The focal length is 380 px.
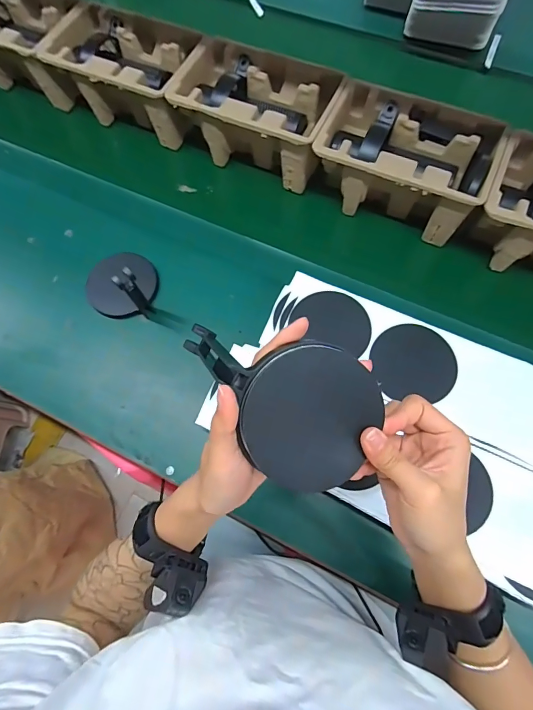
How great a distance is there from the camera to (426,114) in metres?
0.523

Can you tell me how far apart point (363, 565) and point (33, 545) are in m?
0.716

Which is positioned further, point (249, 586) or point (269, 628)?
point (249, 586)

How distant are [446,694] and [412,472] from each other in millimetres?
140

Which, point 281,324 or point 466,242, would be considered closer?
point 281,324

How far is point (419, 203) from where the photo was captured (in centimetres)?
55.0

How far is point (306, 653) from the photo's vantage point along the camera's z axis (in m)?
0.269

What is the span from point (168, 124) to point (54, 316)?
343 millimetres

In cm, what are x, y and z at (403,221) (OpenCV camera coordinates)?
(21.1, -20.6, 58.8)

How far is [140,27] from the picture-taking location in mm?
621

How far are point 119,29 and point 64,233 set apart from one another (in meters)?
0.345

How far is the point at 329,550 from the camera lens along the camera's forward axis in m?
0.472

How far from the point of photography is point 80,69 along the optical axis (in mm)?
574

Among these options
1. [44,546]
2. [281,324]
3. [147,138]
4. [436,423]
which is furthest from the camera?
[44,546]

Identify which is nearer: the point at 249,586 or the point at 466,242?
the point at 249,586

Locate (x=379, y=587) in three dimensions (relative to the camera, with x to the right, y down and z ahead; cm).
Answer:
(12.9, 26.4, 43.4)

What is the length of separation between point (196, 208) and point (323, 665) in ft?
2.188

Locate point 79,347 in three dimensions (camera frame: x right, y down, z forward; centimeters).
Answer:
(-26.3, -1.1, 54.0)

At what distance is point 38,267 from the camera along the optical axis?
22.33 inches

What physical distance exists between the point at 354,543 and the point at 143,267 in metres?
0.456

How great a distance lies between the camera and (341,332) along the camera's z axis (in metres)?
0.444

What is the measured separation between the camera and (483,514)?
1.263 ft

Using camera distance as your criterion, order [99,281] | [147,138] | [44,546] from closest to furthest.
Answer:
[99,281]
[147,138]
[44,546]
